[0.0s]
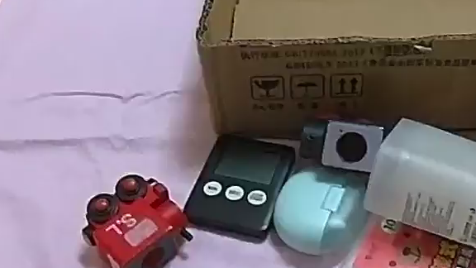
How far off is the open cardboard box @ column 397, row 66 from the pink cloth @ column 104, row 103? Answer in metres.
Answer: 0.211
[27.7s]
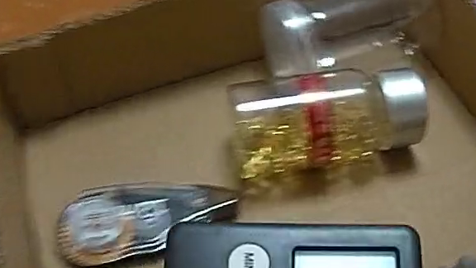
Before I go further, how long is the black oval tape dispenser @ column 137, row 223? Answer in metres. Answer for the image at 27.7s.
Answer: 0.088
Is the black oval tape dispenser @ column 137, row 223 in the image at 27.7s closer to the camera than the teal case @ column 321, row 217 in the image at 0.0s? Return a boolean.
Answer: True
